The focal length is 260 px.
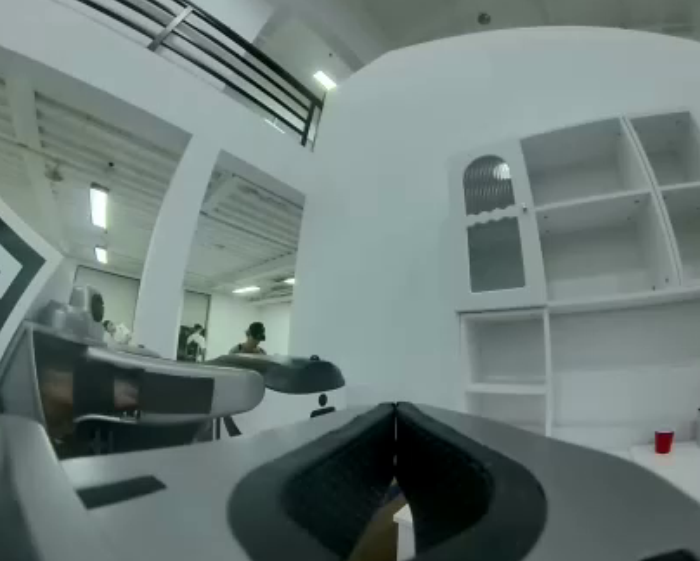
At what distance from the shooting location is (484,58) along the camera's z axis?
4.044ft

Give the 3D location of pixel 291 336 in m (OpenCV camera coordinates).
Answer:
(-0.415, 0.396, 1.858)

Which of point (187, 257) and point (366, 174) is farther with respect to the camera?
point (366, 174)

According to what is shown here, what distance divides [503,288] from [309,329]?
4.228 feet

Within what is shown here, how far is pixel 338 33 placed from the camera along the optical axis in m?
2.715

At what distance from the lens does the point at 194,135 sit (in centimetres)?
149.1

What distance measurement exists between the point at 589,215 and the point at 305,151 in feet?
7.026

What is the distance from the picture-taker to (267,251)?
3.787 meters

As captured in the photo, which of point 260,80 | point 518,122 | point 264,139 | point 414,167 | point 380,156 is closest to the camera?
point 518,122

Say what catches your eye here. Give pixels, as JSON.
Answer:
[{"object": "red cup", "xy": [662, 442]}]

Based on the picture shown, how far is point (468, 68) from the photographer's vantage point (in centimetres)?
130.1

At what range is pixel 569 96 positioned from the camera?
0.841 m

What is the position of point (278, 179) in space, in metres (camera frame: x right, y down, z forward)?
(-0.575, -0.778, 1.976)

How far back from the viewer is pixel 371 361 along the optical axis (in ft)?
4.373

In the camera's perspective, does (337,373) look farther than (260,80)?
No

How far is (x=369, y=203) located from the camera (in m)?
1.596

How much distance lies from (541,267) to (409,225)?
78.3 centimetres

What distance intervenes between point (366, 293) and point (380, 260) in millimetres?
199
